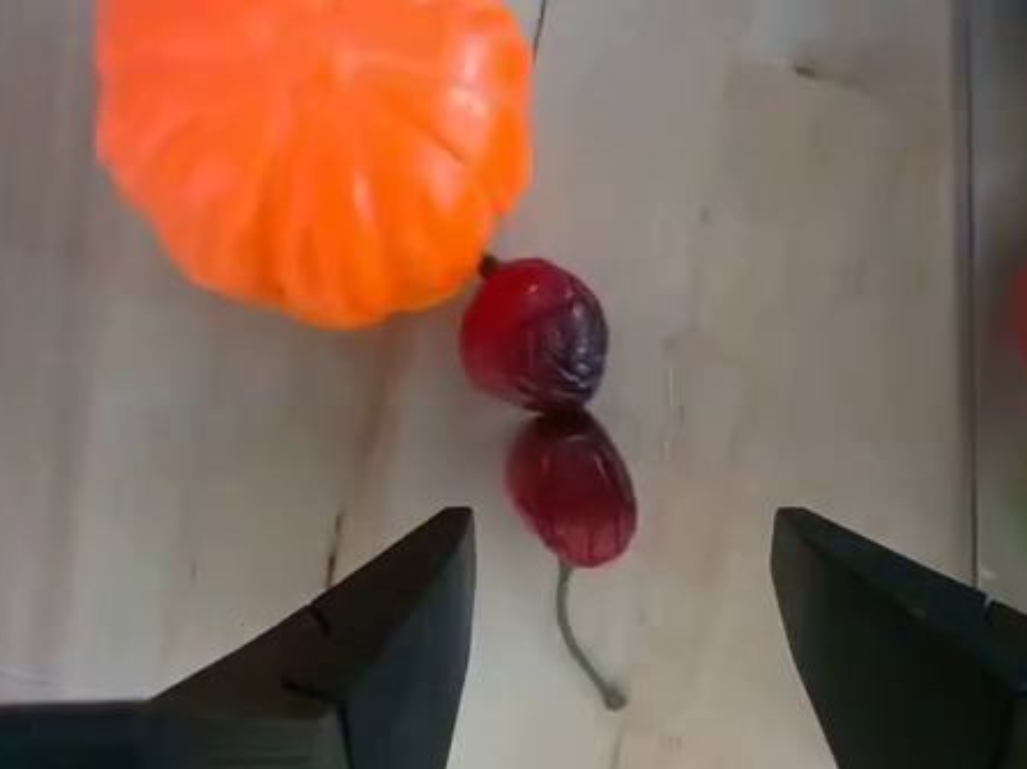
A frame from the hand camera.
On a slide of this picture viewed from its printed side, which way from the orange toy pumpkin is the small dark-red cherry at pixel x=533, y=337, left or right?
right
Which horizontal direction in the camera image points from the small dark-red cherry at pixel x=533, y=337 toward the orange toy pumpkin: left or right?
left
